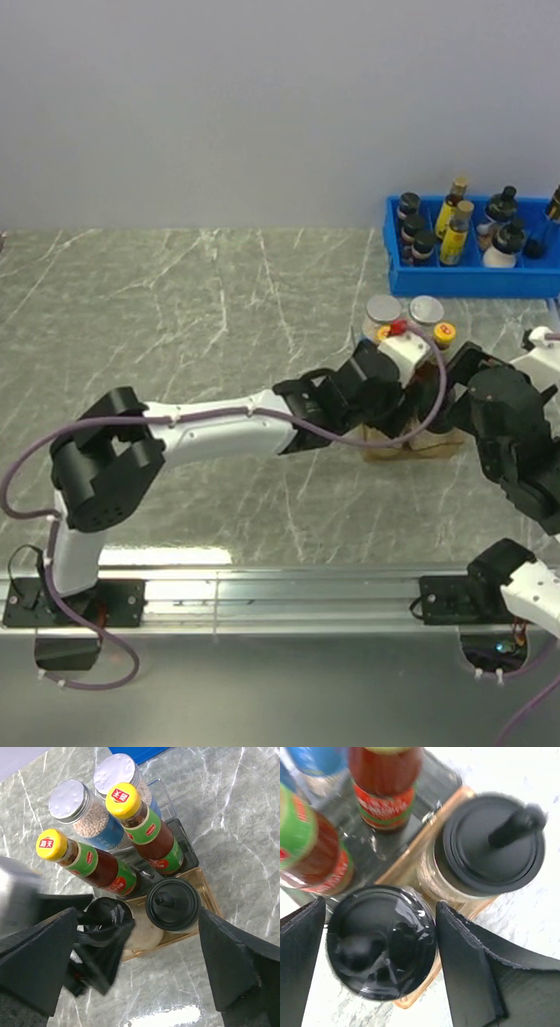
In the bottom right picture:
Depth of the black-capped bottle seen at [381, 943] from the viewer?

5.1 inches

